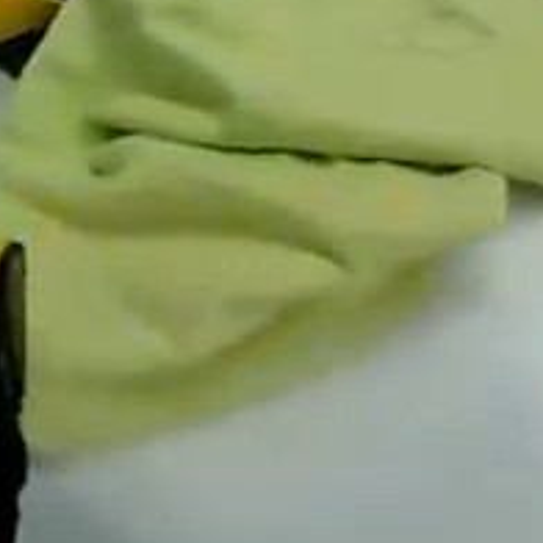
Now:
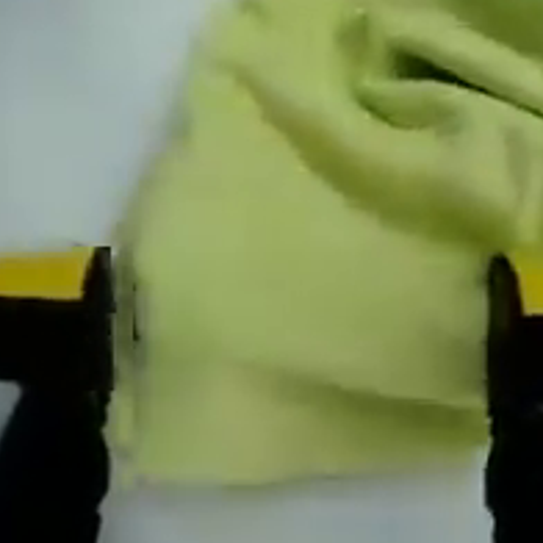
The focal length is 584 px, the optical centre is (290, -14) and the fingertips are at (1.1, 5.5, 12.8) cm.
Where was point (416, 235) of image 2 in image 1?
[140, 252]
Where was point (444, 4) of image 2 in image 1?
[131, 83]
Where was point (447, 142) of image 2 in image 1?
[140, 180]
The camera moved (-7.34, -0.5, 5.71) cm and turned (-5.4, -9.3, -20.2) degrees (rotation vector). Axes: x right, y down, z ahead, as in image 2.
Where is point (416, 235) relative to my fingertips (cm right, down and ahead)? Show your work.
Match in image 1: (140, 252)
Lens distortion: too large to triangulate
Estimated depth ≈ 12.6 cm
Right of the camera ≈ 3.0 cm
Down from the camera ≈ 5.8 cm
Offset = (right, down, depth) − fingertips = (3.0, 5.8, 12.6) − (1.1, 5.5, 12.8) = (1.9, 0.3, -0.2) cm
Between the fingers? yes
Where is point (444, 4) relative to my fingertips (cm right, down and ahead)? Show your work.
Match in image 1: (131, 83)
Lens distortion: small
Without the rotation = (131, 83) rotated by (5.4, 9.3, 20.2) degrees = (215, -16)
Parallax in x = 215 − 444 = -229 px
Pixels from centre = 215 − 290 = -75 px
Depth = (focal length × move right − pixels from centre × move ahead) ÷ parallax = (584 × (-7.34) − (-75) × 5.71) ÷ (-229) = (-4286.56 − (-428.25)) ÷ (-229) = -3858.31 ÷ (-229) = 16.8 cm
Right of the camera = (x − centre x) × depth ÷ focal length = (444 − 290) × 16.8 ÷ 584 = 4.4 cm
Down from the camera = (y − centre y) × depth ÷ focal length = (4 − (-14)) × 16.8 ÷ 584 = 0.5 cm
Offset = (right, down, depth) − fingertips = (4.4, 0.5, 16.8) − (1.1, 5.5, 12.8) = (3.3, -5.0, 4.0) cm
Between the fingers? no
